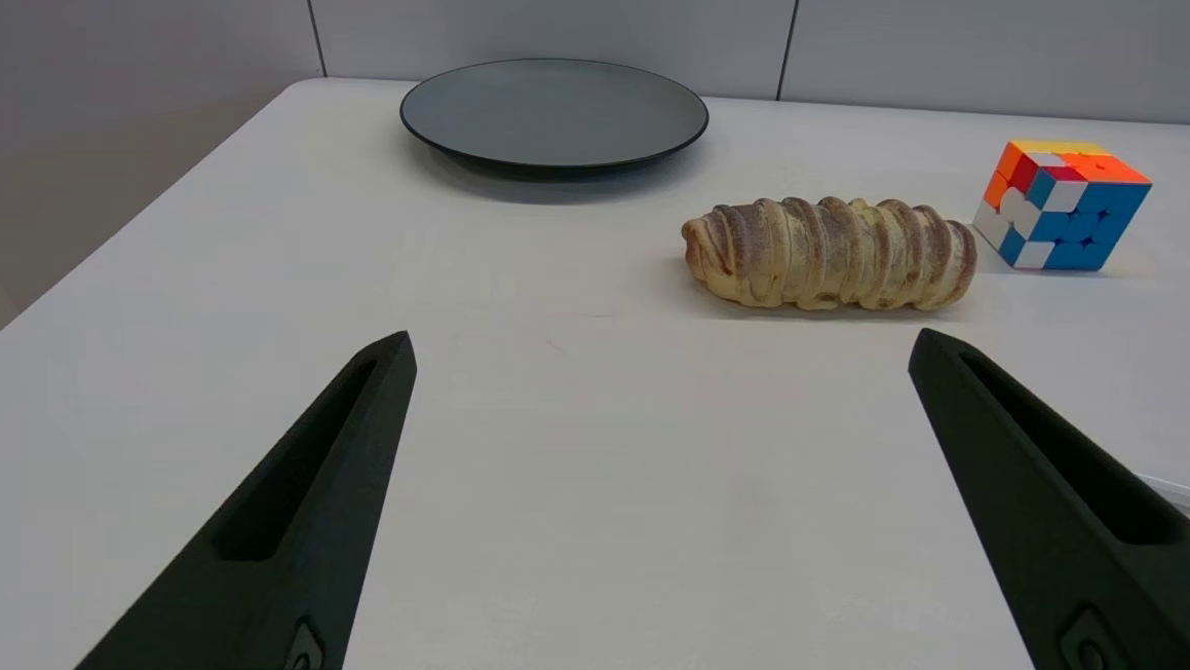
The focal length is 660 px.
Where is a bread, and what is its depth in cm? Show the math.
Position in the image: (830, 252)
Edge pixels: (685, 254), (977, 254)
Apparent span = 977 - 685 = 292 px
Actual span ≈ 14.5 cm
Distance from the camera = focal length * actual span / apparent span = 660 * 14.5 / 292 = 32.8 cm
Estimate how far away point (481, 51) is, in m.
0.572
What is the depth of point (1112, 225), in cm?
37.5
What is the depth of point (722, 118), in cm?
55.4
